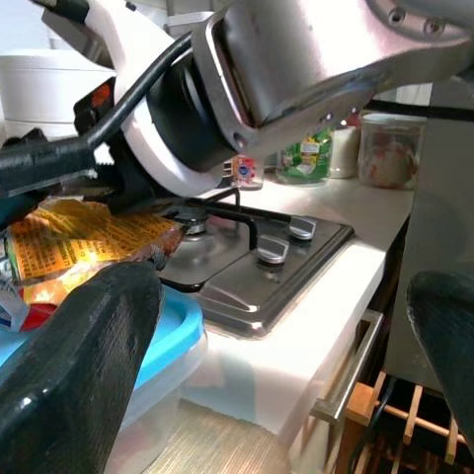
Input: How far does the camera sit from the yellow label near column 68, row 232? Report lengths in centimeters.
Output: 18.8 centimeters.
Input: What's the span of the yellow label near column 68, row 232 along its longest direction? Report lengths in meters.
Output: 0.070 meters.
